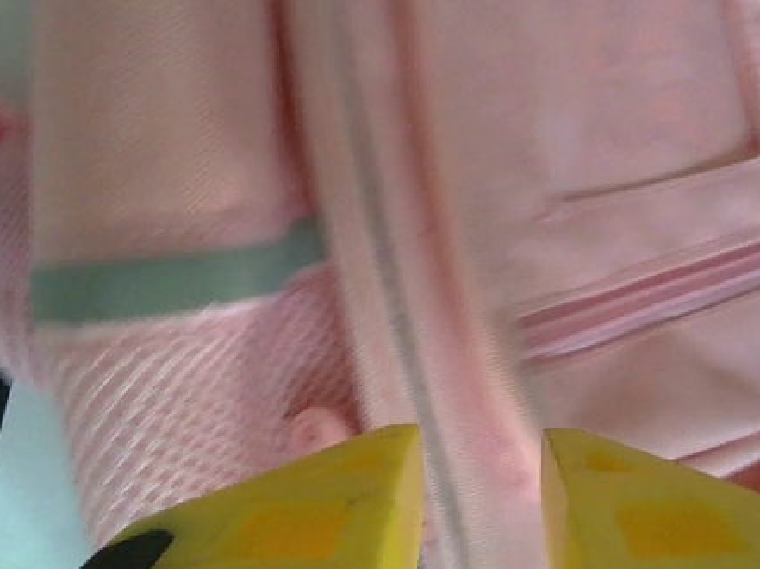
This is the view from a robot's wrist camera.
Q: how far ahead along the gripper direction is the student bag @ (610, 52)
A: about 8.4cm
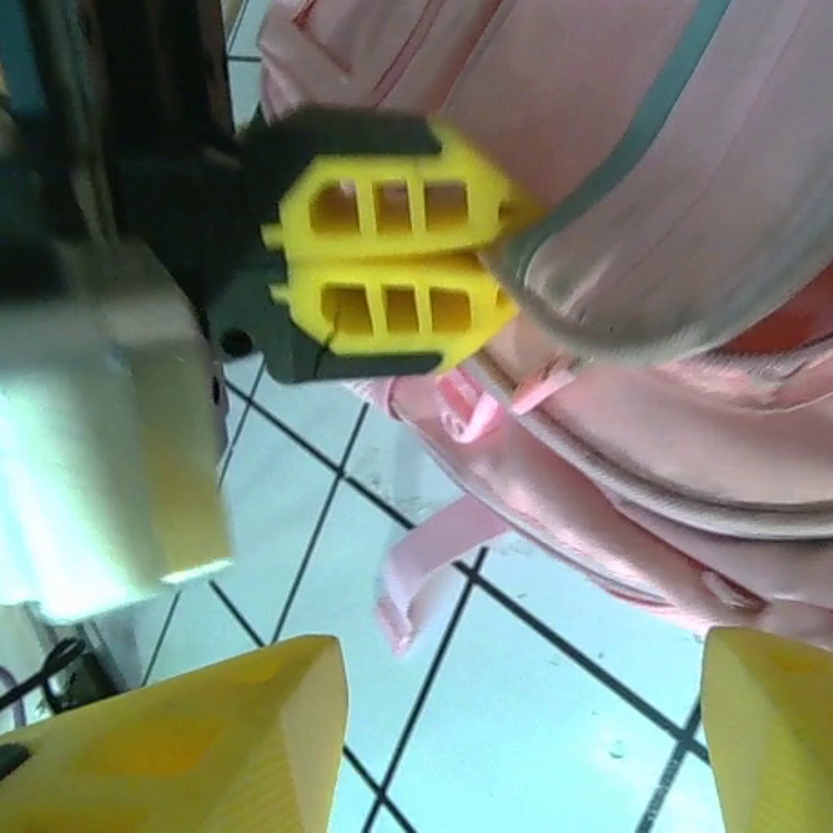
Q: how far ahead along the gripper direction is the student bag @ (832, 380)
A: about 6.1cm
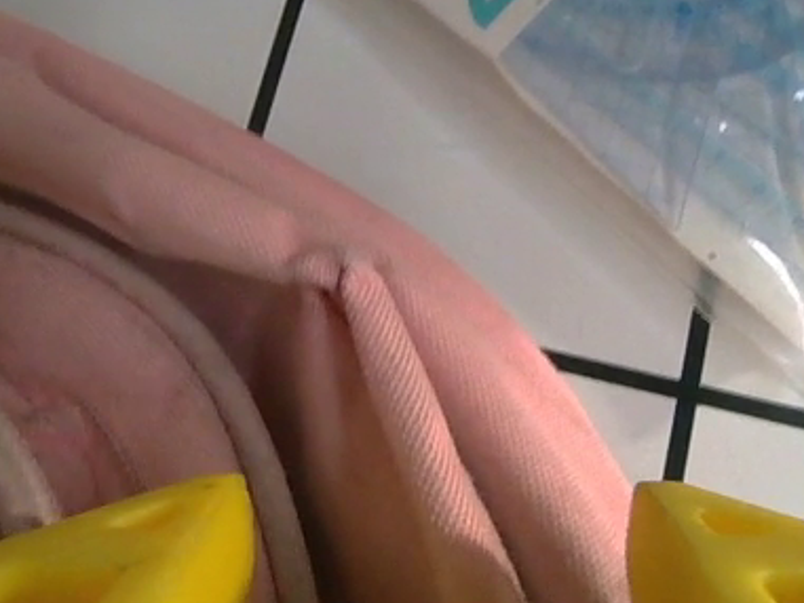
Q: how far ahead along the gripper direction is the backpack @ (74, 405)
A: about 2.5cm
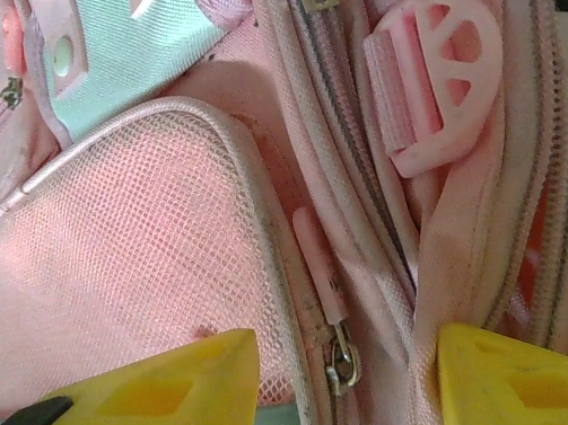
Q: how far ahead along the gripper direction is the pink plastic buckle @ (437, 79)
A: about 2.3cm
